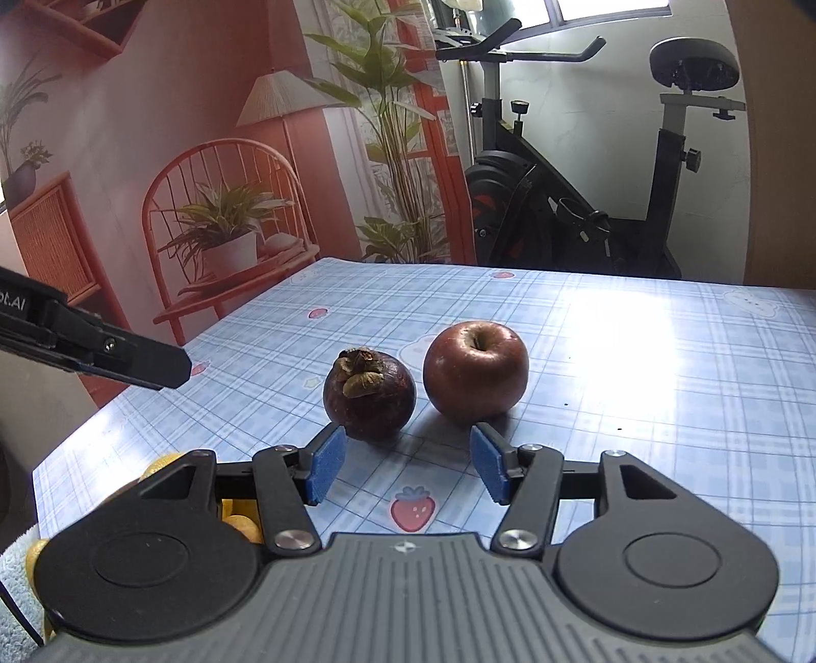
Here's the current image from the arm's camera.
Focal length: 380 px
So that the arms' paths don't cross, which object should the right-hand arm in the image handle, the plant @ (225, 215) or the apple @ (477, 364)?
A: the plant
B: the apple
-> B
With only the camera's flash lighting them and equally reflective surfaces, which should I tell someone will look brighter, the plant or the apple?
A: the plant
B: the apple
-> B
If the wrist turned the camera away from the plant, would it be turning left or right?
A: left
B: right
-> B
